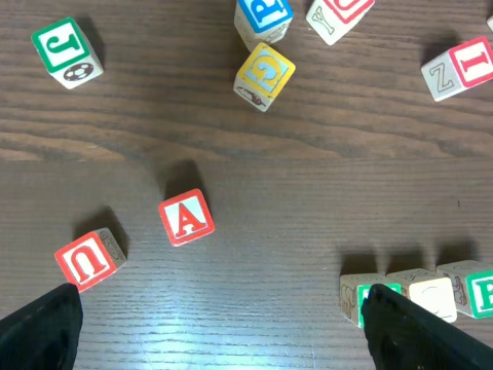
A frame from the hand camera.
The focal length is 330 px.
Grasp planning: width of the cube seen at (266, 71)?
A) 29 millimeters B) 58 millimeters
A)
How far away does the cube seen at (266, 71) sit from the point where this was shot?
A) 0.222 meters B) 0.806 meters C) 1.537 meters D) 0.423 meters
A)
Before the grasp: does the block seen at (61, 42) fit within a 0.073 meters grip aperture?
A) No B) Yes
B)
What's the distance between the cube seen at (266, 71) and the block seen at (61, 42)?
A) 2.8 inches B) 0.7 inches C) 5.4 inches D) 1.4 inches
C)
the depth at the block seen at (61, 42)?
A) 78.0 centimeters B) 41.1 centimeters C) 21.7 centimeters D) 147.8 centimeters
C)
